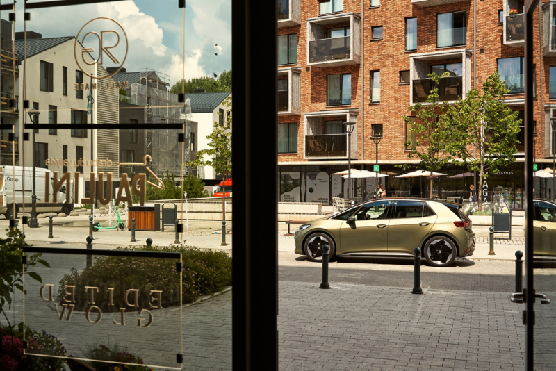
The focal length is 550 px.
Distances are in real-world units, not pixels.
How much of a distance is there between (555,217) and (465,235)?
33.7 ft

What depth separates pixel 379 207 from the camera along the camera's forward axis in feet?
43.8

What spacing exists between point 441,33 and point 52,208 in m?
34.6

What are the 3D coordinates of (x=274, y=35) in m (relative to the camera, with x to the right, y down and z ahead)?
(-0.02, -0.83, 3.05)

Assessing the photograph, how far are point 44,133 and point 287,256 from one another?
11.6 m

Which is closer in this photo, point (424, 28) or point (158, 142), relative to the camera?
point (158, 142)

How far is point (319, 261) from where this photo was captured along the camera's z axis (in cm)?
1379

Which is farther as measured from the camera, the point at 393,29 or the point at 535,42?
the point at 393,29

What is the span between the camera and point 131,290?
331 centimetres

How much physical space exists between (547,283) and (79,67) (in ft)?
10.0

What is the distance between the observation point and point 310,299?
29.7 ft

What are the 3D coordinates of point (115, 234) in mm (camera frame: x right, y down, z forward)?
(-1027, 309, 3463)

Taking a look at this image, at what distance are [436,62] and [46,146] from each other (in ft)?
113

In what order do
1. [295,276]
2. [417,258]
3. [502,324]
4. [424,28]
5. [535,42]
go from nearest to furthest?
[535,42]
[502,324]
[417,258]
[295,276]
[424,28]

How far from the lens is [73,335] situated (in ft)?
11.4

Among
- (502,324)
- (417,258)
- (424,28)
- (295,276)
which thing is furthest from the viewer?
(424,28)

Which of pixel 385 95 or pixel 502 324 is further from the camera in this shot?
pixel 385 95

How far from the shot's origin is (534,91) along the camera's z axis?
3.06m

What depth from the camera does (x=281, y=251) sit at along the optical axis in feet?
52.2

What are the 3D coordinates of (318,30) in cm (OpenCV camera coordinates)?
(279, -1064, 3766)

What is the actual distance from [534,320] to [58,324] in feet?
9.38

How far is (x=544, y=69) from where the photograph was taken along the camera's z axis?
317 centimetres

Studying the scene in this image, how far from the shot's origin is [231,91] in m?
3.09
